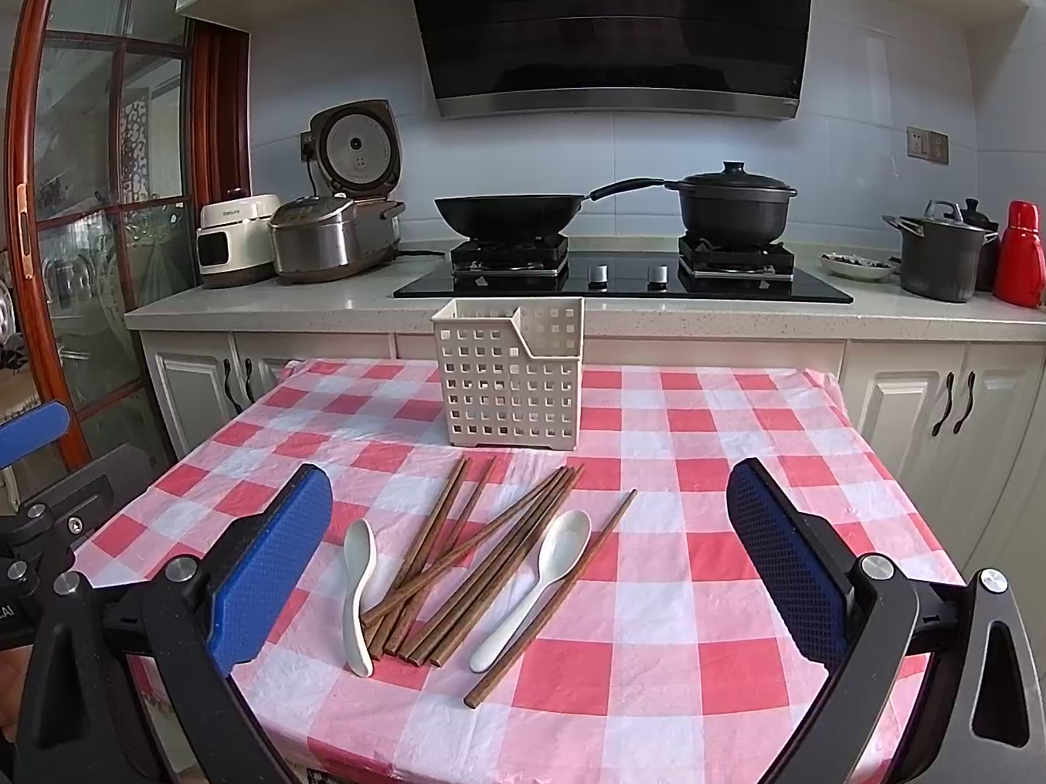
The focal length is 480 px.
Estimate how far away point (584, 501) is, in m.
0.42
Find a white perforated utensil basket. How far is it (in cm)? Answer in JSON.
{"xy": [508, 355], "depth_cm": 47.2}
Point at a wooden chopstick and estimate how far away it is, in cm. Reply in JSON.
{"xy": [525, 637], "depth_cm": 26.7}
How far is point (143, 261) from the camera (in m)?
1.23
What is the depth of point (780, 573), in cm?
7.9
